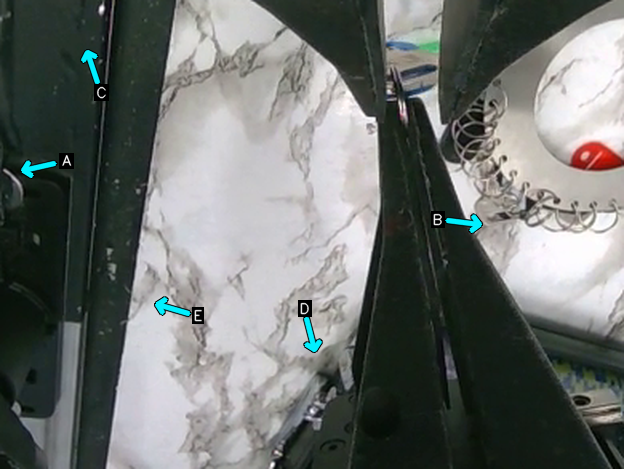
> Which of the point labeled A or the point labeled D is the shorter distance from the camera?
The point labeled A
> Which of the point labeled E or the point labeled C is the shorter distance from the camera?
The point labeled C
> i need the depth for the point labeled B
14 inches
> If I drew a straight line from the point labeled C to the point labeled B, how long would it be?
9 inches
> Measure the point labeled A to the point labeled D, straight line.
8 inches
